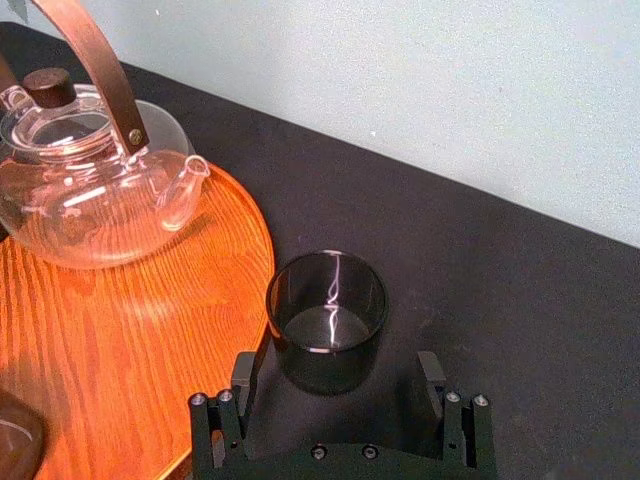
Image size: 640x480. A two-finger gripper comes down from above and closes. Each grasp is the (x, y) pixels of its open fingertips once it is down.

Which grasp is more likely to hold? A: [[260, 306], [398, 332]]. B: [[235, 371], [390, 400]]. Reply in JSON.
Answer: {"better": "A", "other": "slips"}

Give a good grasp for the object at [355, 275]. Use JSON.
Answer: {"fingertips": [[251, 323], [401, 324]]}

